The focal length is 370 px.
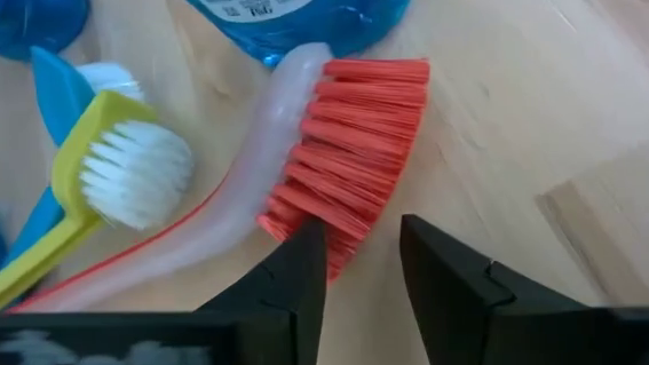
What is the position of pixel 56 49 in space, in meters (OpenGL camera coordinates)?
(-0.144, 0.072, -0.203)

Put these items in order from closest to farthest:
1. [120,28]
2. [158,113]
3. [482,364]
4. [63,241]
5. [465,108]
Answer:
[482,364] → [465,108] → [63,241] → [158,113] → [120,28]

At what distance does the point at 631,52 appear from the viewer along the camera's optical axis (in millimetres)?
95

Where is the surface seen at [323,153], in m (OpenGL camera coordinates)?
(0.000, 0.009, -0.112)

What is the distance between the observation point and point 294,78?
116 mm

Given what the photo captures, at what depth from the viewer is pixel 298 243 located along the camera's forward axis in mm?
85

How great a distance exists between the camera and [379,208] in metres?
0.106

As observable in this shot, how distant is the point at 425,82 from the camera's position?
0.106 meters

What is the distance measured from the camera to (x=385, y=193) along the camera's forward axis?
10.7cm

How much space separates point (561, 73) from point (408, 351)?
88 millimetres

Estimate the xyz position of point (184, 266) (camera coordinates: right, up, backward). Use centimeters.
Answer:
(-4.9, -2.9, -13.3)

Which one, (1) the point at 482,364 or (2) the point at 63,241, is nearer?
(1) the point at 482,364

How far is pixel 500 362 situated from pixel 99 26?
0.751ft

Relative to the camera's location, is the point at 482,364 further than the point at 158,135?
No

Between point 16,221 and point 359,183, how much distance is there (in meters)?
0.175

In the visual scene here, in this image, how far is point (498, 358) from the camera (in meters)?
0.058

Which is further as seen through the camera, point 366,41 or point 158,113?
point 158,113

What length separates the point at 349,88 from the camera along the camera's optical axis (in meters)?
0.112

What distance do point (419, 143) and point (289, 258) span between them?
0.189 feet

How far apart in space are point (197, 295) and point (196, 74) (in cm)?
8.9

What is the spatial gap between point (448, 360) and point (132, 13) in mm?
204

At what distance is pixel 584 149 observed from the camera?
95mm

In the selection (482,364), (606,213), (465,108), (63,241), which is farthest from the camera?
(63,241)
